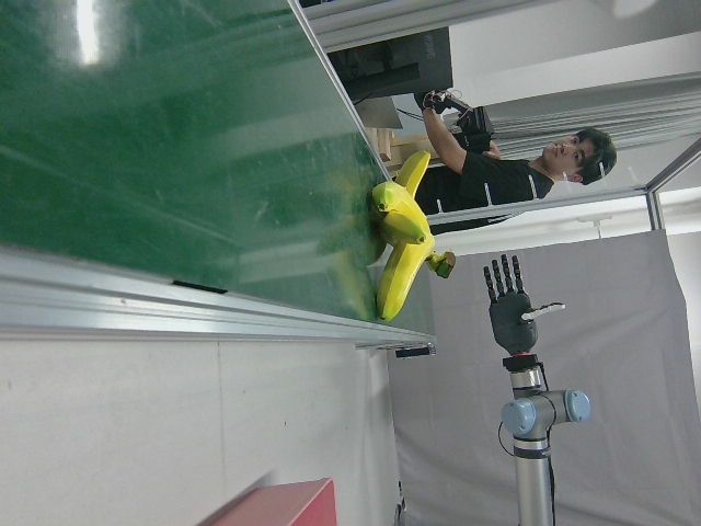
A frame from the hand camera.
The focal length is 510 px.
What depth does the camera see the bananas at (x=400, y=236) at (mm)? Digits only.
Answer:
701
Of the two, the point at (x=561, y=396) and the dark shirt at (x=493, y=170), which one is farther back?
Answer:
dark shirt at (x=493, y=170)
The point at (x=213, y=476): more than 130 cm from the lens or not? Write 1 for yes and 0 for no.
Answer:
0
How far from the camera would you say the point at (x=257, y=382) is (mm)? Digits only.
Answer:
744
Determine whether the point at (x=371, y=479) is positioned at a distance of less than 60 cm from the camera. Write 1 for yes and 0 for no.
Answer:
0
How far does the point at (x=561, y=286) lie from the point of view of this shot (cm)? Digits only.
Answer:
165.6
